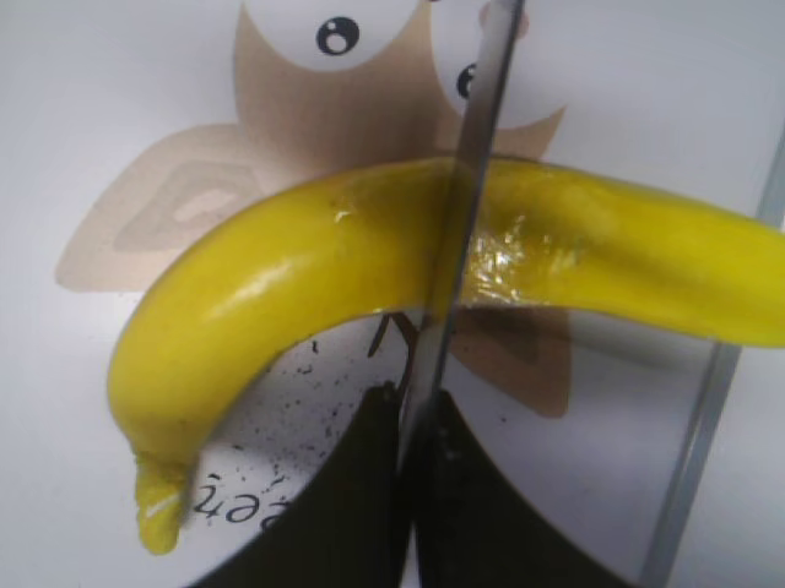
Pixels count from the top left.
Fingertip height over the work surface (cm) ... 4.4
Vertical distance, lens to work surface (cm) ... 15.9
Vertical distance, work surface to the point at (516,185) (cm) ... 2.7
